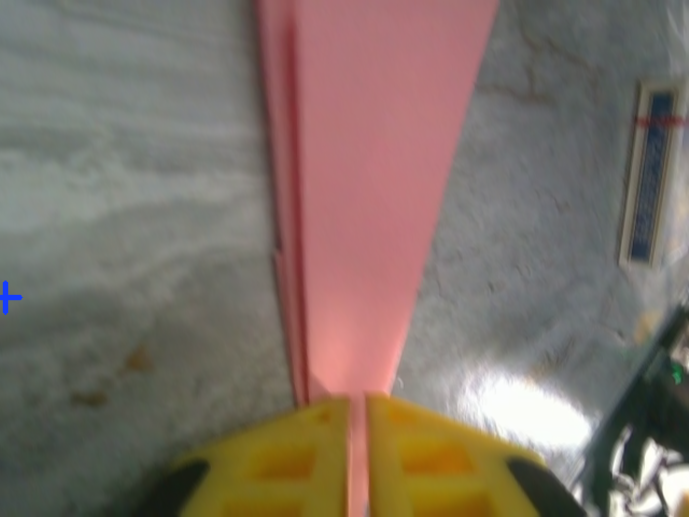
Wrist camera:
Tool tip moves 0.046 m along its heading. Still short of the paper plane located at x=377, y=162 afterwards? no
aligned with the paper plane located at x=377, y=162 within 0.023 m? no
